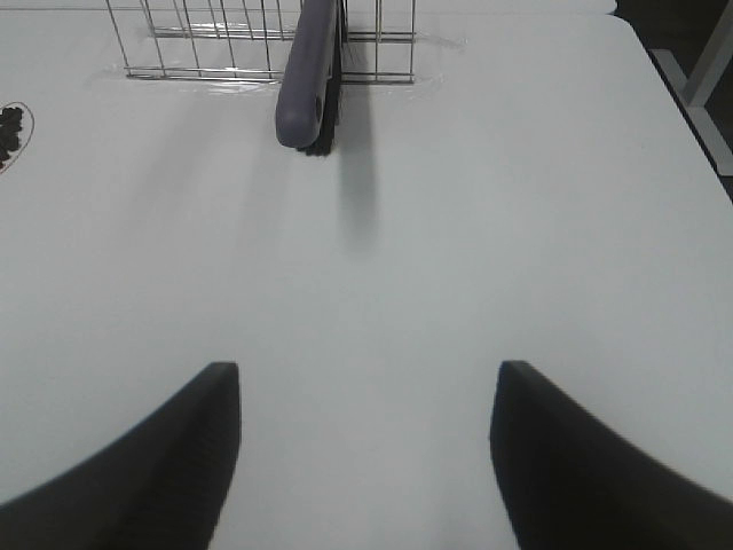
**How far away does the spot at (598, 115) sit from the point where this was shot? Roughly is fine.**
~0.57 m

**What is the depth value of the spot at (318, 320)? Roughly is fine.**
~0.42 m

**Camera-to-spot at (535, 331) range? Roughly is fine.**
~0.41 m

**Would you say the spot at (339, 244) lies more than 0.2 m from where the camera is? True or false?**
true

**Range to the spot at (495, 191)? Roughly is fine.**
~0.50 m

